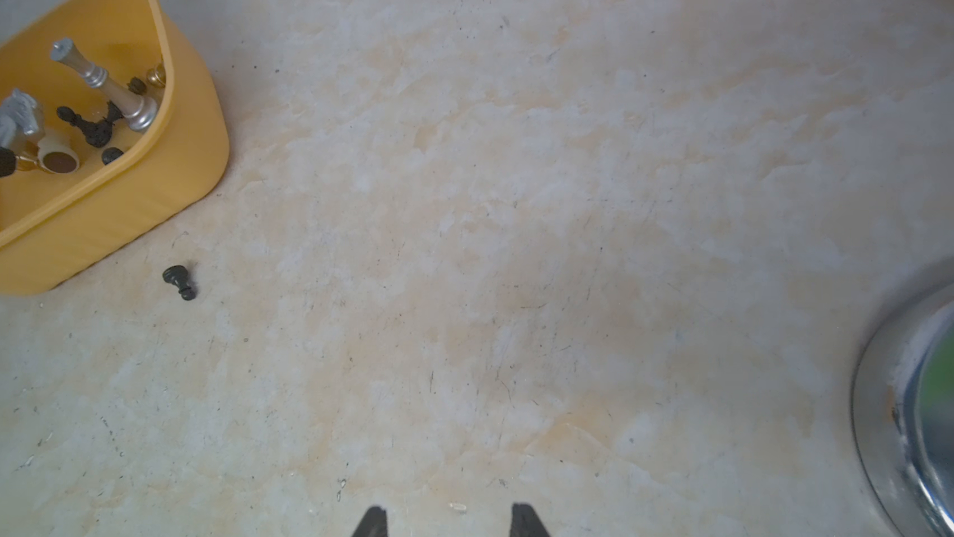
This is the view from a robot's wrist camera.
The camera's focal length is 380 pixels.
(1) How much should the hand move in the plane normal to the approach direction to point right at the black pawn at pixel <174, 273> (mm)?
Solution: Left 200 mm; down 22 mm.
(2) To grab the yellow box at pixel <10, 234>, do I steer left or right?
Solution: Left.
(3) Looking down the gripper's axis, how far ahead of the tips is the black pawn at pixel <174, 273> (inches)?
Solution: Around 7.2 in.
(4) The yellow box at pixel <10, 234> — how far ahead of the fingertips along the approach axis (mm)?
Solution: Around 164 mm.
